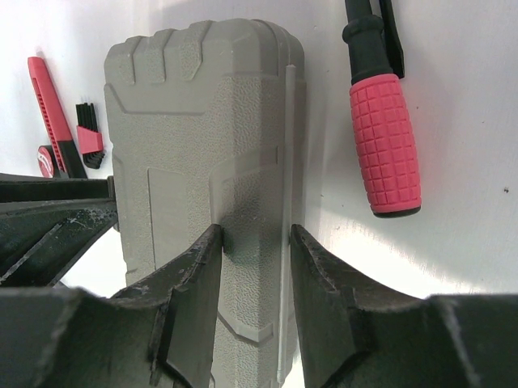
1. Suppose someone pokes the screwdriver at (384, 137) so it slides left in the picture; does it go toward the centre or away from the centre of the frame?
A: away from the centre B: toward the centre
B
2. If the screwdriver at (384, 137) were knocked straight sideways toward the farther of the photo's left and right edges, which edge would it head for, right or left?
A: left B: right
A
